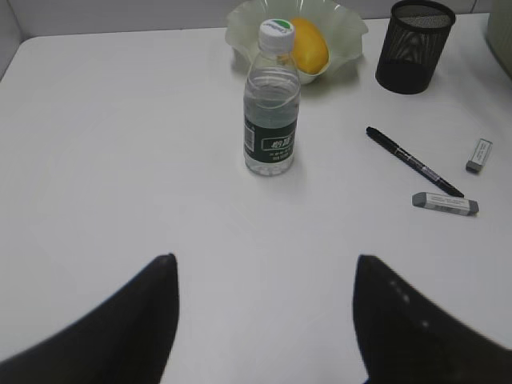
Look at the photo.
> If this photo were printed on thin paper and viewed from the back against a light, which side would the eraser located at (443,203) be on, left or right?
left
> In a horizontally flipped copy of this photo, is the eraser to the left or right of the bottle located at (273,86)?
left
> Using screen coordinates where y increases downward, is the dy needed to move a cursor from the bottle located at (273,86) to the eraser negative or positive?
positive
